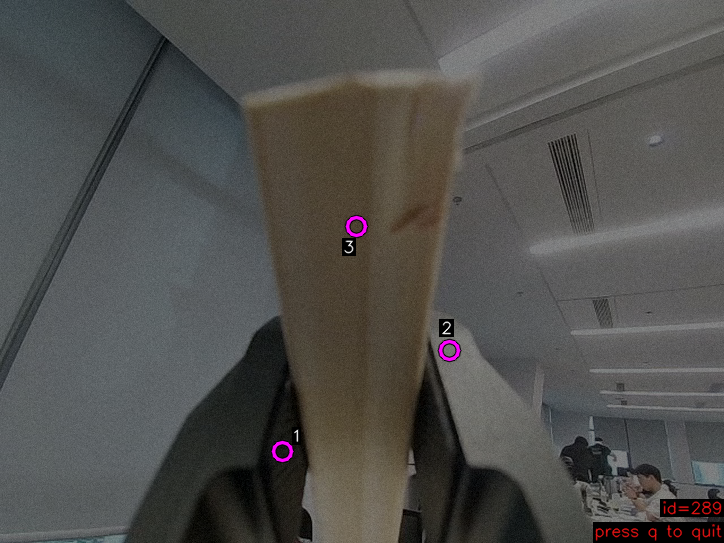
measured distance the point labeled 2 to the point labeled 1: 37mm.
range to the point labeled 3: 53mm.
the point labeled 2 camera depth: 70mm.
